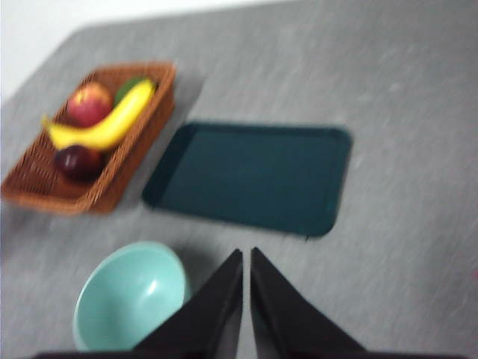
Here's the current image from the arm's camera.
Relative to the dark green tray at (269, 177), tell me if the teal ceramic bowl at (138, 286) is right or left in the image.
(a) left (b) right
(a) left
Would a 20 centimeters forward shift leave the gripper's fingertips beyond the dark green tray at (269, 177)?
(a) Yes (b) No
(b) No
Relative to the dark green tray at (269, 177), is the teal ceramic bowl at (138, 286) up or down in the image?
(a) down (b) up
(a) down
